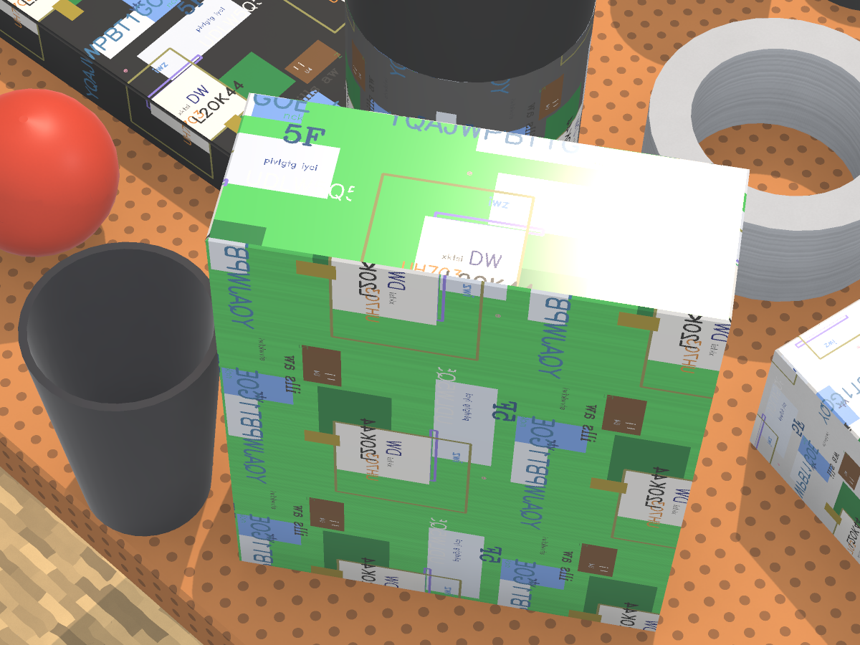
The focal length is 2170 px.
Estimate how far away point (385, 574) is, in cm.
79.1
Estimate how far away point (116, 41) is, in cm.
90.6
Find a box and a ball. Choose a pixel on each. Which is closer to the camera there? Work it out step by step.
Box: pixel (467, 354), depth ≈ 66.2 cm
Ball: pixel (52, 173), depth ≈ 83.0 cm
Compare the depths: 66.2 < 83.0
Closer: box
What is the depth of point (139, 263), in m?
0.758
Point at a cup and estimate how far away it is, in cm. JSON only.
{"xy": [122, 354], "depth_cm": 79.6}
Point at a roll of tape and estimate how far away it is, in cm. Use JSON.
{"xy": [785, 93], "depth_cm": 91.0}
